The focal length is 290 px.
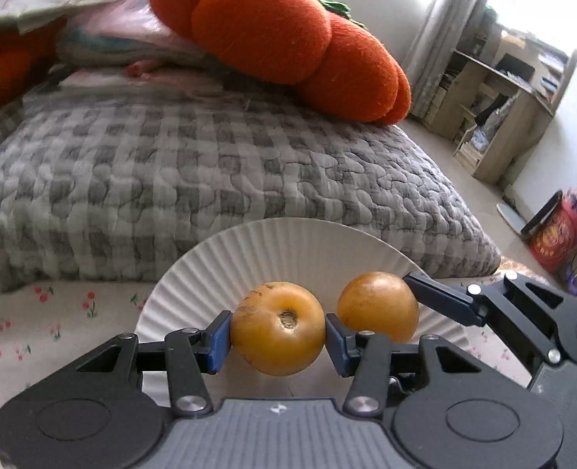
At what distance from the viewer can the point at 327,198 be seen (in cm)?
21.9

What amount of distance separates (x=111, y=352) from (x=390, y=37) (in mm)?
2361

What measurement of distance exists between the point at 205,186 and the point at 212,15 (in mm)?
159

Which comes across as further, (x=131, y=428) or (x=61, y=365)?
(x=61, y=365)

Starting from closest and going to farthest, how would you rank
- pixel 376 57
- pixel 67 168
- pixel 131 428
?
pixel 131 428
pixel 67 168
pixel 376 57

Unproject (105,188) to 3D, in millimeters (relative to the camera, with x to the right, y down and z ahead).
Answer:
(-118, -32, 162)

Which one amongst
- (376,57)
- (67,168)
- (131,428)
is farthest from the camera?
(376,57)

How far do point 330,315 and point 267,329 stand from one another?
34 millimetres

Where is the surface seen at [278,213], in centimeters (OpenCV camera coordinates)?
(-0.7, -1.4, 20.5)

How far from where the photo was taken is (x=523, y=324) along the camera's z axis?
10.3 centimetres

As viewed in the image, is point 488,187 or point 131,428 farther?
point 488,187

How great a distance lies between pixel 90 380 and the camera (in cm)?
5.6

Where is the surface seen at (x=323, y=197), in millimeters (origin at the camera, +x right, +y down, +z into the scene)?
(27, -28, 218)

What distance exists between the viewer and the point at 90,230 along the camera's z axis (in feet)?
0.51

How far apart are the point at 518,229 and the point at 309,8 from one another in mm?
1616

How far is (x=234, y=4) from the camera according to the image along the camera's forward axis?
0.616ft

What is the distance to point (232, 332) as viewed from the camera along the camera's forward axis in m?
0.13

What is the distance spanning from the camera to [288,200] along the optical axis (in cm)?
20.7

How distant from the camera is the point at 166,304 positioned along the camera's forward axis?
0.467ft

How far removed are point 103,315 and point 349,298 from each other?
0.16m

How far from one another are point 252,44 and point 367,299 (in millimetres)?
220

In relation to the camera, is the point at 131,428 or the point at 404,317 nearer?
the point at 131,428

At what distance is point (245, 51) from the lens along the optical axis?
0.22m
